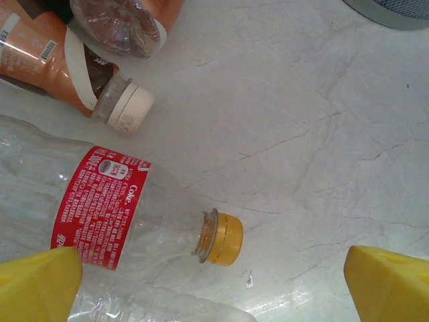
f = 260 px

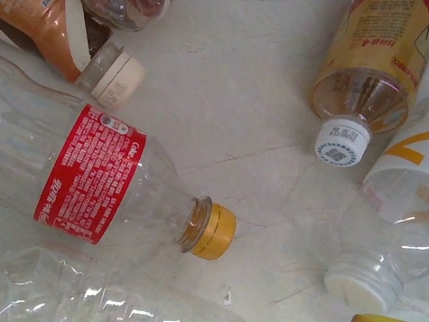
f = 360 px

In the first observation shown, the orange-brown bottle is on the left.
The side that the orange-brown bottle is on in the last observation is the right.
